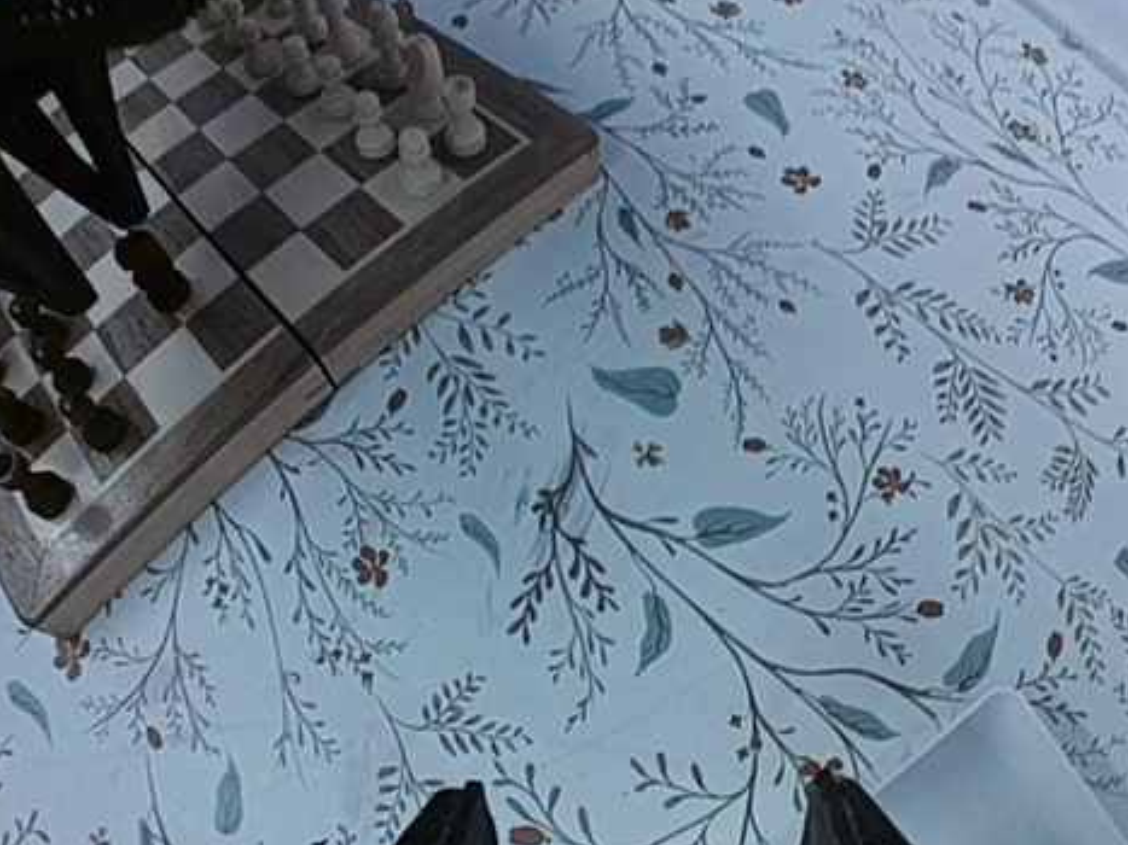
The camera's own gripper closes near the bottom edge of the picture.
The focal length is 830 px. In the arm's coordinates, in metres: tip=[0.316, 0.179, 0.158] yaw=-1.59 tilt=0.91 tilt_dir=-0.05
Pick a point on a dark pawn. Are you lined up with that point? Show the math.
Dark pawn: pixel (47, 491)
Where the gripper would land if lowered vertically: (626, 801)
Offset right in the image: about -0.199 m
Offset up in the image: about 0.084 m
Image right, in the arm's axes = (cos(yaw), sin(yaw)) = (cos(-1.59), sin(-1.59)) = (-0.019, -1.000)
Image up, in the arm's axes = (-sin(yaw), cos(yaw)) = (1.000, -0.019)
Move = offset right * image right + offset up * image up = -0.199 * (-0.019, -1.000) + 0.084 * (1.000, -0.019) = (0.088, 0.197) m
Target = tip + move = (0.316, 0.179) + (0.088, 0.197) = (0.404, 0.376) m
Length of the move = sqrt(0.088^2 + 0.197^2) = 0.216 m
Lined up (within 0.02 m)? 0.216 >= 0.02, so no
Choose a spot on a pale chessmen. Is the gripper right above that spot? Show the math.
Pale chessmen: pixel (375, 138)
Where the gripper would land if lowered vertically: (626, 801)
Offset right in the image: about -0.099 m
Offset up in the image: about 0.238 m
Image right, in the arm's axes = (cos(yaw), sin(yaw)) = (cos(-1.59), sin(-1.59)) = (-0.019, -1.000)
Image up, in the arm's axes = (-sin(yaw), cos(yaw)) = (1.000, -0.019)
Move = offset right * image right + offset up * image up = -0.099 * (-0.019, -1.000) + 0.238 * (1.000, -0.019) = (0.240, 0.094) m
Target = tip + move = (0.316, 0.179) + (0.240, 0.094) = (0.556, 0.273) m
Length of the move = sqrt(0.240^2 + 0.094^2) = 0.258 m
Lined up (within 0.02 m)? 0.258 >= 0.02, so no
